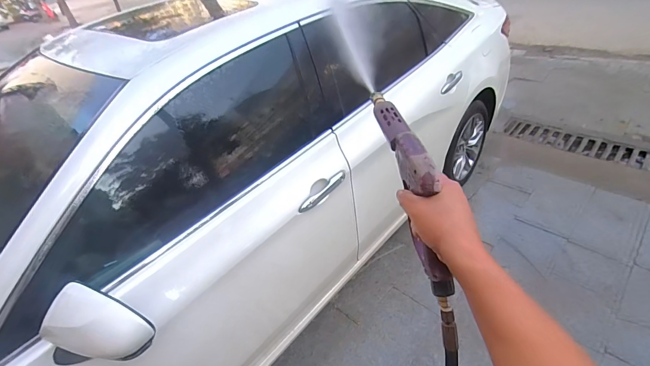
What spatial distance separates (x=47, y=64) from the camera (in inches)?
51.47

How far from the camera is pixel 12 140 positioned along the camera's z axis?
1.15m

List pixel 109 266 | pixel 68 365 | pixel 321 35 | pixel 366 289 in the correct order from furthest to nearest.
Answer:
pixel 366 289 > pixel 321 35 > pixel 109 266 > pixel 68 365

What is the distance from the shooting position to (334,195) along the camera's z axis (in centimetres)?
139.7

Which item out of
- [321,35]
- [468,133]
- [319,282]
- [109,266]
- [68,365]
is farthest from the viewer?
[468,133]

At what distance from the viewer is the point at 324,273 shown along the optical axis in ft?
4.91

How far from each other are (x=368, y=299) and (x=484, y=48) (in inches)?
66.01

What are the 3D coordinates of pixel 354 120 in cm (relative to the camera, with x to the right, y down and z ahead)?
(11.7, -24.7, 133.1)

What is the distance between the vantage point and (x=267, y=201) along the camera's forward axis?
1.13 metres

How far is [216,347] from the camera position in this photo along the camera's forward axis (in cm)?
119.0

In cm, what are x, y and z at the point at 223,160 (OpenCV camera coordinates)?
(-45.5, -10.1, 151.1)

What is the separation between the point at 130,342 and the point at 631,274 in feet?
7.81

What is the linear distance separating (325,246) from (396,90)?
778 millimetres

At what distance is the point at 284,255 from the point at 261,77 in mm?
735

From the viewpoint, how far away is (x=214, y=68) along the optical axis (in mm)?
1045

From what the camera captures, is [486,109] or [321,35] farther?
[486,109]

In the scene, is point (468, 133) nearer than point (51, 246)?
No

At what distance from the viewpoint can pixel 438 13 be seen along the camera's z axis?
212.8 centimetres

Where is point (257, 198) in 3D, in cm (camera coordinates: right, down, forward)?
(-22.3, 5.0, 110.6)

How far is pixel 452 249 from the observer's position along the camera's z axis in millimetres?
395

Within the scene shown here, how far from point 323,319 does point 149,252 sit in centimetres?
108.5

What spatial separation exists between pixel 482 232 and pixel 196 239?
191.0 cm

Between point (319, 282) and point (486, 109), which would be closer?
point (319, 282)
